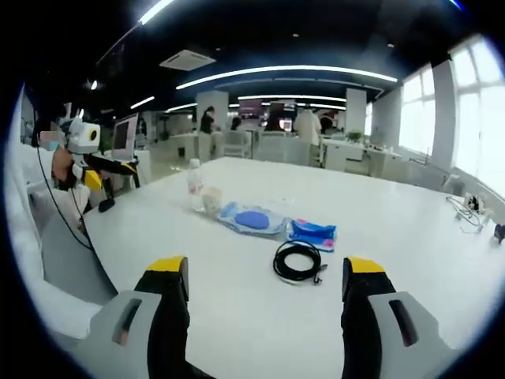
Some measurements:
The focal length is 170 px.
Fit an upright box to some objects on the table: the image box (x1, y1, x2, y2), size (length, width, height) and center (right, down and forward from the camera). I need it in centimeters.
1. coiled black cable: [273, 240, 327, 284], [11.3, 11.1, 1.7], [10.5, 16.2, 34.6] cm

